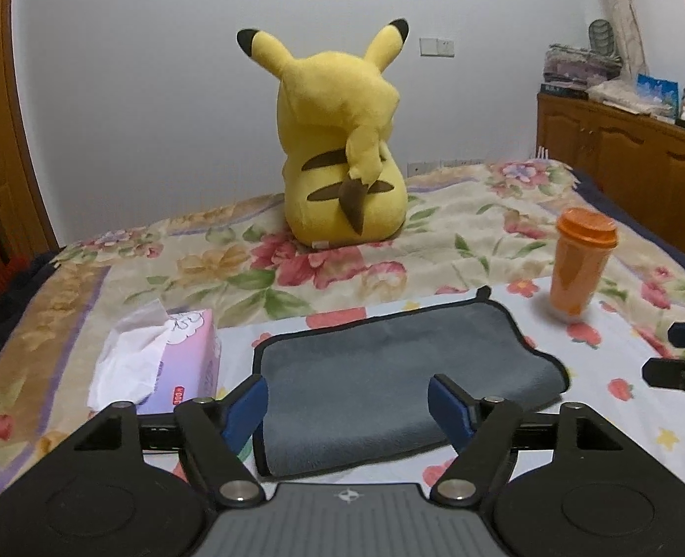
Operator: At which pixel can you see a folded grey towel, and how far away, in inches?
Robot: (386, 375), 13.9 in
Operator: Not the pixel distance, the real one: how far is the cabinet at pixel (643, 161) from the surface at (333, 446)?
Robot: ~60.4 in
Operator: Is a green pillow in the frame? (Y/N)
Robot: N
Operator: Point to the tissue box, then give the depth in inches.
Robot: (174, 360), 12.6 in
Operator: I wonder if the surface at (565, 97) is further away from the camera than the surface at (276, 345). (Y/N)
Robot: Y
